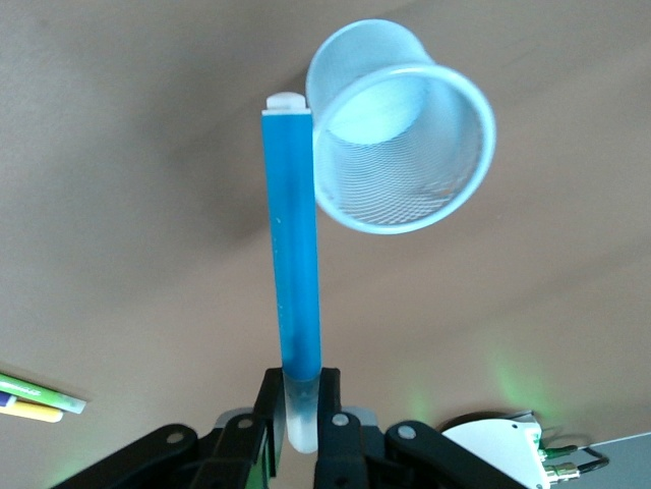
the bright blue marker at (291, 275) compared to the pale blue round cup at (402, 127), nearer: bright blue marker
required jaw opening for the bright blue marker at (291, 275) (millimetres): 15
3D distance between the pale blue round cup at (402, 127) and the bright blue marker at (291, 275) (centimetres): 18.0
